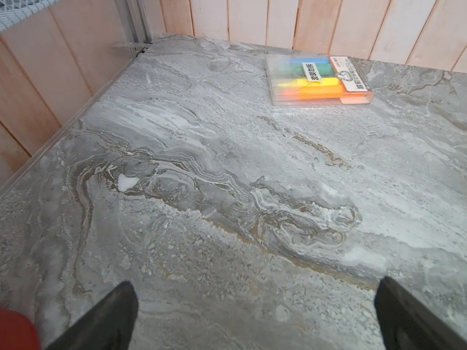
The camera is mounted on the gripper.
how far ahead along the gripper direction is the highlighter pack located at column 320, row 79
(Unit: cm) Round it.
28 cm
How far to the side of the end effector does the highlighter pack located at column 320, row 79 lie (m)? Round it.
Right: 0.09 m
